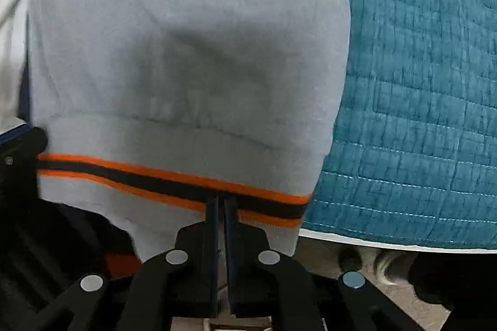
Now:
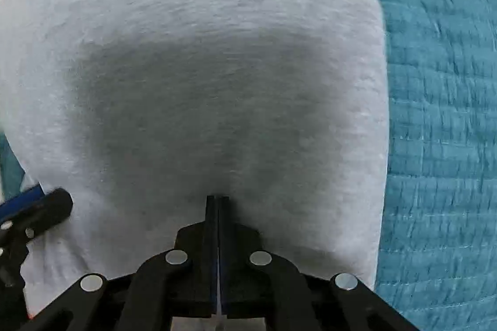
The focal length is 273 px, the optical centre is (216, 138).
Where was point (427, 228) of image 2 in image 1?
[394, 30]
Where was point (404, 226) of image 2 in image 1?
[371, 24]
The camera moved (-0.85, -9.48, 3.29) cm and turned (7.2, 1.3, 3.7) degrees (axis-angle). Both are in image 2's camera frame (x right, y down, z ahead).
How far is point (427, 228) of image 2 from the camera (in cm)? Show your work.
Same point in image 1: (394, 30)
Lens distortion: too large to triangulate
Estimated depth ~ 9.7 cm
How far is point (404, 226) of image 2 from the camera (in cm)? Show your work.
Same point in image 1: (371, 24)
Lens distortion: too large to triangulate
Estimated depth ~ 10.2 cm
